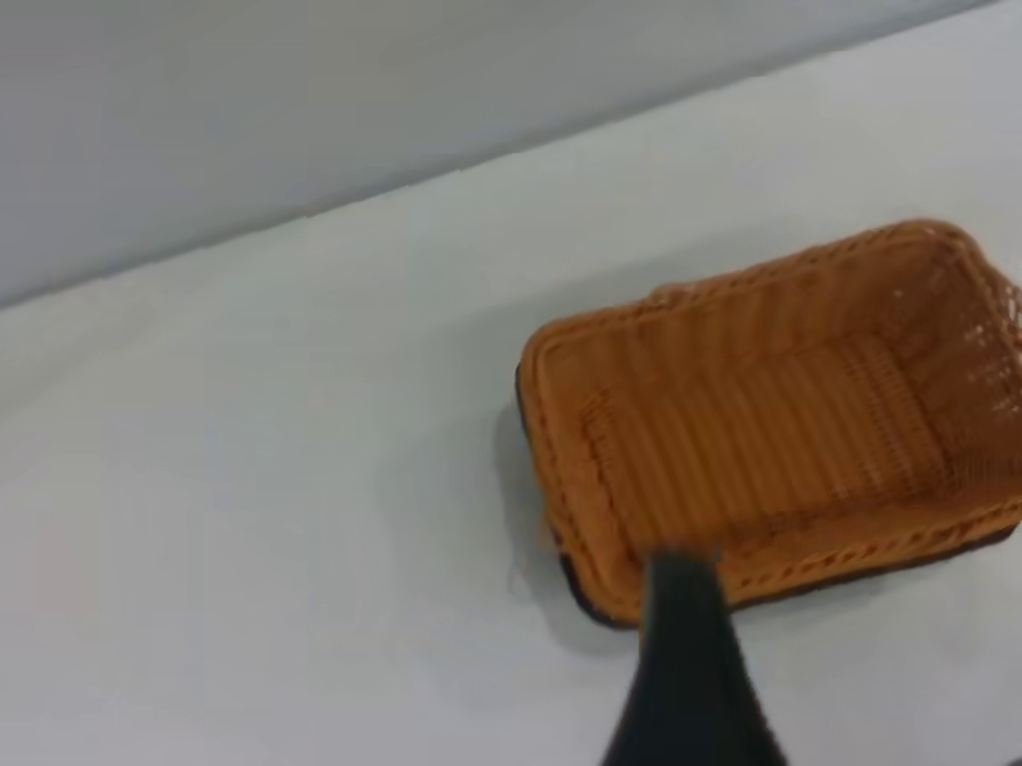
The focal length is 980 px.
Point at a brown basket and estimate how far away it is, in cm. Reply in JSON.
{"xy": [767, 430], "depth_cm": 69.8}
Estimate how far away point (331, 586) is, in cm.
67.4
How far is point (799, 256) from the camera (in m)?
0.640
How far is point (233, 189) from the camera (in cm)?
74.9
